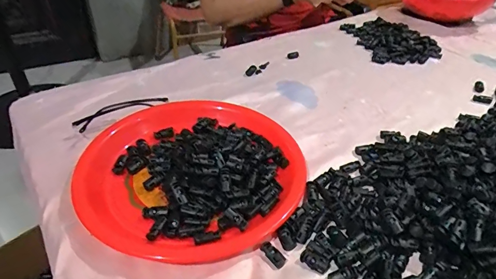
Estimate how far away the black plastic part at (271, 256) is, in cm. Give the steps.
Edge pixels: (262, 243), (283, 265)
Physical span ≈ 3.0 cm
Apparent span = √((283 - 262)² + (265 - 243)²) = 30 px
Focal length ≈ 360 px
Distance from the camera = focal length · physical span / apparent span = 360 · 3.0 / 30 = 36.0 cm
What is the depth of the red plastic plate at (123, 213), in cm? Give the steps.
Edge pixels: (70, 182), (306, 182)
Physical span ≈ 29.2 cm
Apparent span = 306 - 70 = 236 px
Distance from the camera = focal length · physical span / apparent span = 360 · 29.2 / 236 = 44.5 cm
